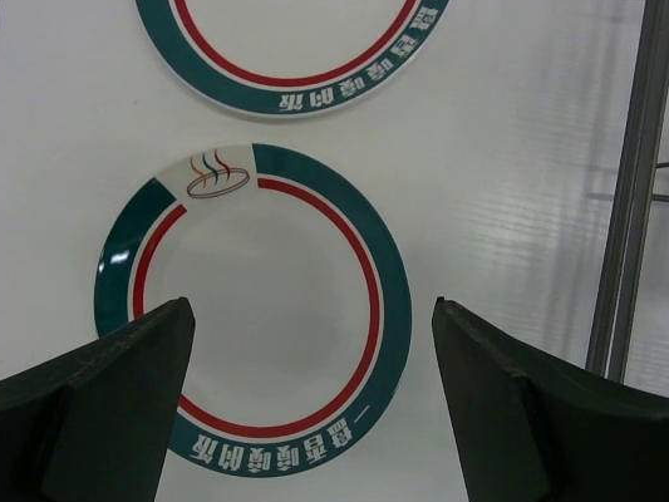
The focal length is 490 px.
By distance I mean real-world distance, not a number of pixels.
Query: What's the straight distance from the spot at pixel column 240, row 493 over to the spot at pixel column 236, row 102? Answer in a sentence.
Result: They're about 25.2 centimetres apart.
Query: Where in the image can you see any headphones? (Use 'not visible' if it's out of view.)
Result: not visible
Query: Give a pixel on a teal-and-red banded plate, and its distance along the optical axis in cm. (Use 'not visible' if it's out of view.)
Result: column 259, row 339, 31.0 centimetres
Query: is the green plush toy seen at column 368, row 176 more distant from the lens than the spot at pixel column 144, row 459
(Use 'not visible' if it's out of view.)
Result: not visible
